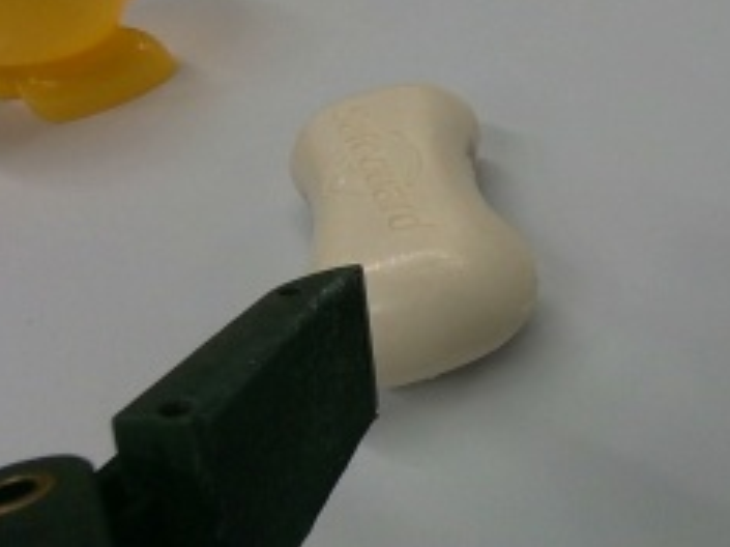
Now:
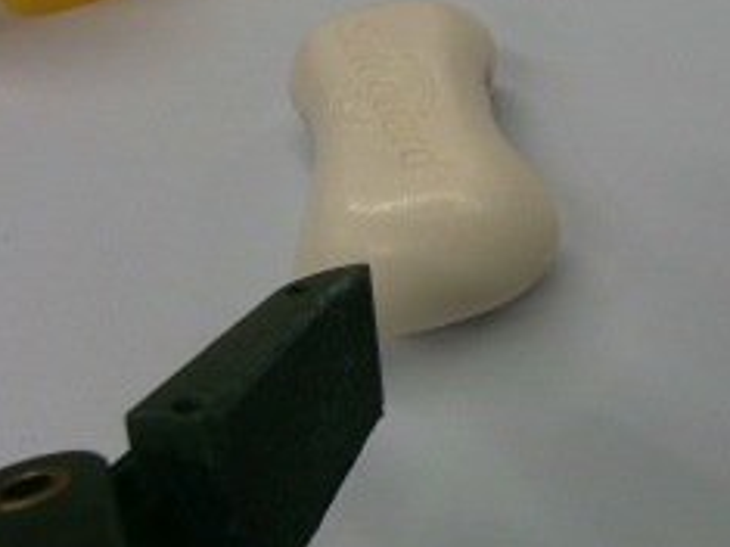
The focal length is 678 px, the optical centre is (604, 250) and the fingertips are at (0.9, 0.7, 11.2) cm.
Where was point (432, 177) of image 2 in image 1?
[418, 238]
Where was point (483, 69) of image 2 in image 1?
[466, 143]
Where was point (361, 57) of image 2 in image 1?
[354, 137]
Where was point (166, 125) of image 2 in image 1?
[177, 213]
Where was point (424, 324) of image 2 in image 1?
[414, 375]
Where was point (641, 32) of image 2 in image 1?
[619, 106]
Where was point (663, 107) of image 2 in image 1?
[641, 171]
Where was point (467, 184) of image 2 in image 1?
[450, 243]
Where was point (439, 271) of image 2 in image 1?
[425, 323]
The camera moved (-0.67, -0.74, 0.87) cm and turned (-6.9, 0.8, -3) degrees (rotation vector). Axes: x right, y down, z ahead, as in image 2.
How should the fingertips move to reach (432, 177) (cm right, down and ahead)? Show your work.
In image 1: (418, 238)
Lens distortion: small
Without the rotation = (418, 238) rotated by (6.9, -0.8, 3) degrees = (409, 145)
Parallax in y = 145 - 177 = -32 px
Pixels from centre = 145 - 250 = -105 px
Depth = (focal length × move down - pixels from centre × move ahead) / parallax = (678 × (-0.74) - (-105) × 0.87) / (-32) = (-501.72 - (-91.35)) / (-32) = -410.37 / (-32) = 12.8 cm
Right of the camera = (x - centre x) × depth / focal length = (432 - 604) × 12.8 / 678 = -3.2 cm
Down from the camera = (y - centre y) × depth / focal length = (177 - 250) × 12.8 / 678 = -1.4 cm
From the fingertips = (right, down, depth) - fingertips = (-3.2, -1.4, 12.8) - (0.9, 0.7, 11.2) = (-4.1, -2.1, 1.6) cm
If I closed now, would that point be between the fingertips? no
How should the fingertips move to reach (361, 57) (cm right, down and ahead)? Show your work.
In image 1: (354, 137)
Lens distortion: small
Without the rotation = (354, 137) rotated by (6.9, -0.8, 3) degrees = (344, 36)
Parallax in y = 36 - 57 = -21 px
Pixels from centre = 36 - 250 = -214 px
Depth = (focal length × move down - pixels from centre × move ahead) / parallax = (678 × (-0.74) - (-214) × 0.87) / (-21) = (-501.72 - (-186.18)) / (-21) = -315.54 / (-21) = 15.0 cm
Right of the camera = (x - centre x) × depth / focal length = (361 - 604) × 15.0 / 678 = -5.4 cm
Down from the camera = (y - centre y) × depth / focal length = (57 - 250) × 15.0 / 678 = -4.3 cm
From the fingertips = (right, down, depth) - fingertips = (-5.4, -4.3, 15.0) - (0.9, 0.7, 11.2) = (-6.3, -5.0, 3.8) cm
If I closed now, would that point be between the fingertips? no
